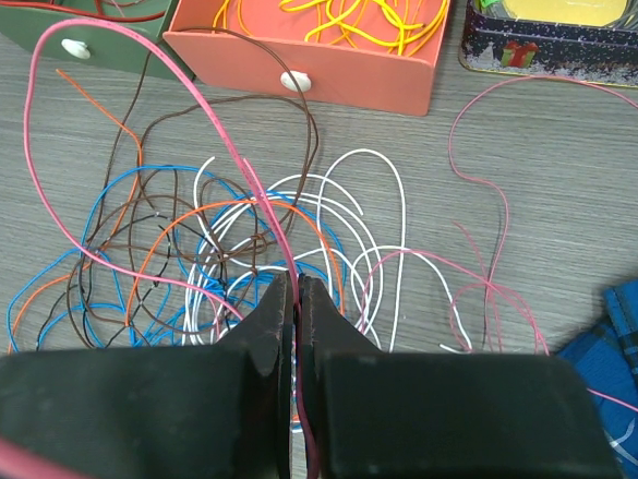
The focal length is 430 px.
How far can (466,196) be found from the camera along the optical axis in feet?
0.96

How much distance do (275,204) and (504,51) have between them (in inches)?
7.27

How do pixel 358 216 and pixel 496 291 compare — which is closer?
pixel 496 291

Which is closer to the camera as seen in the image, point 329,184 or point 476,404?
point 476,404

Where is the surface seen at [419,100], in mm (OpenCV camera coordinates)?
(67, -93, 287)

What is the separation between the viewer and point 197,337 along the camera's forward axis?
290 millimetres

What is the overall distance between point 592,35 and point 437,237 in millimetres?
147

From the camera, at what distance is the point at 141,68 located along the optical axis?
351 millimetres

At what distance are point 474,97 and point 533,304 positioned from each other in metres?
0.15

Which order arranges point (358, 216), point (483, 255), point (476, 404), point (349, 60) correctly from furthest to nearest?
point (358, 216)
point (483, 255)
point (349, 60)
point (476, 404)

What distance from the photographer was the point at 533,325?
268mm

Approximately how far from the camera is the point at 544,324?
0.27 m

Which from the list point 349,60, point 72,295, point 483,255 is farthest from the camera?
point 72,295

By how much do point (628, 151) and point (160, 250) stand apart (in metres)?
0.33

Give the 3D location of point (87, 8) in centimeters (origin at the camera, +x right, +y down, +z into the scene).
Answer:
(-21.6, -21.5, 38.8)

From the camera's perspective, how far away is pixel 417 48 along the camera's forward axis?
31.1cm

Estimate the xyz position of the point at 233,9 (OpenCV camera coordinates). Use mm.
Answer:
(-71, -192, 351)

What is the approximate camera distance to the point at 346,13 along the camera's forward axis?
30.2cm

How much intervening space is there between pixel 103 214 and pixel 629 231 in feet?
1.24

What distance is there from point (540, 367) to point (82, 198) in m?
0.39

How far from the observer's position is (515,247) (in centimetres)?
28.0

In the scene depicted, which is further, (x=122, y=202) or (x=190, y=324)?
(x=122, y=202)

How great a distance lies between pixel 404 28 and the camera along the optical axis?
301mm
